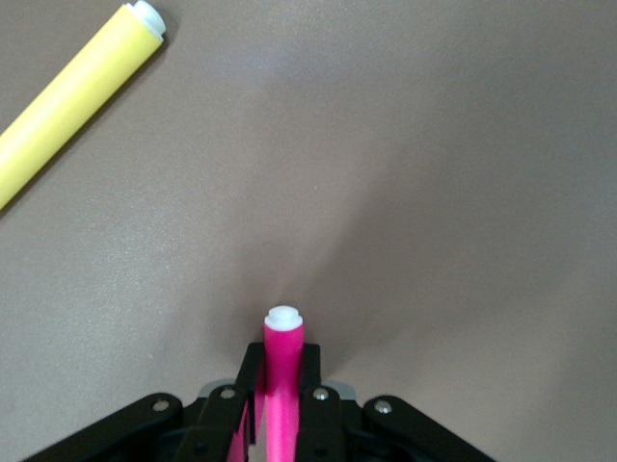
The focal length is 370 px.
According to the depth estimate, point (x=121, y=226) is 15 cm from the camera.
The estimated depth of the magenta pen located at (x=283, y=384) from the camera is 15 cm.
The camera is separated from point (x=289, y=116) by 14 cm.
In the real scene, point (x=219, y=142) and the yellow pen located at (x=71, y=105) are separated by 5 cm, point to point.
